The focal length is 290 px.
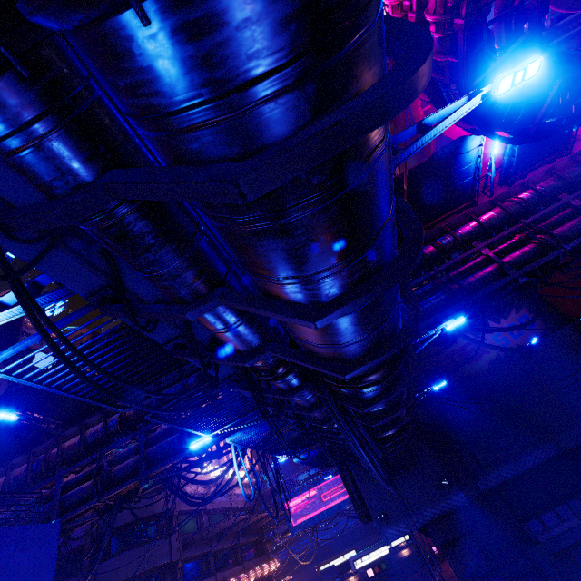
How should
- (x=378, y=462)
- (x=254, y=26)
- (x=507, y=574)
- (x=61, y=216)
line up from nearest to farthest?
(x=254, y=26) → (x=61, y=216) → (x=378, y=462) → (x=507, y=574)

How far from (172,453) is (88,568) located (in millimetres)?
13340

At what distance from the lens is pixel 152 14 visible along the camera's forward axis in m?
1.13

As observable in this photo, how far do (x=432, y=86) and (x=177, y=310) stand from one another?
39.0 feet

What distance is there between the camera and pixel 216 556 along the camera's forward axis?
25781mm

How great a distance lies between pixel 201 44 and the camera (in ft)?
3.92

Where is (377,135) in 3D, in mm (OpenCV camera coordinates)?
(565, -1009, 1894)

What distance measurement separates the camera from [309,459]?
17062 millimetres

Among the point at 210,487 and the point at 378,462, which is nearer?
the point at 378,462

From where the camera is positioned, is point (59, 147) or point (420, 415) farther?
point (420, 415)

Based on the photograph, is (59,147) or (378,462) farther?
(378,462)

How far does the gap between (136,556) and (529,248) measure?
30199 mm

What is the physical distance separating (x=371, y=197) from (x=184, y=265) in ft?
6.22

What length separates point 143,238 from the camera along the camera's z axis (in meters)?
2.56

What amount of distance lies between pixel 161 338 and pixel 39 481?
63.3ft

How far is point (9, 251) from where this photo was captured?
308cm

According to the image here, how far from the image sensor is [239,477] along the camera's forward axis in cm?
977

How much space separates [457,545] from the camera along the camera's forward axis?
17984 mm

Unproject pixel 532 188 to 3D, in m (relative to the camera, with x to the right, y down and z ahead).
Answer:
(13.11, -5.53, 15.74)

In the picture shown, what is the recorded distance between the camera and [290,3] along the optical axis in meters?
1.18

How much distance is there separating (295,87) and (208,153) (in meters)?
0.57

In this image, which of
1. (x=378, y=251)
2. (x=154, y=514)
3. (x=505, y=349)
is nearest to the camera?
(x=378, y=251)

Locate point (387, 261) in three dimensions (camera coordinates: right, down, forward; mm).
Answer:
(954, -282, 2867)
